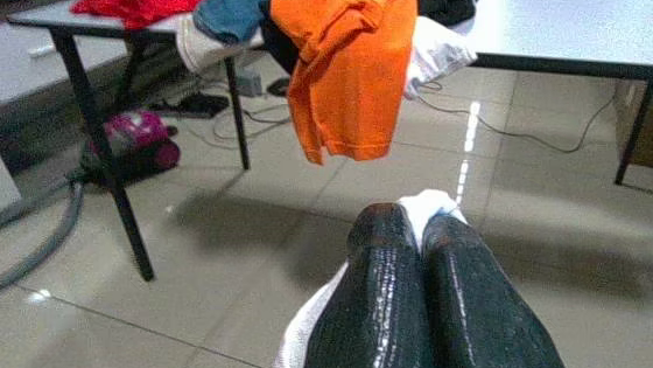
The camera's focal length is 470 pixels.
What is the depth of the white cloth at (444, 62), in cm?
68.9
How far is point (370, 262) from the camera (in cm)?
7.5
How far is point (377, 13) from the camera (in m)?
0.688
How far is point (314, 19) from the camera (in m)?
0.690
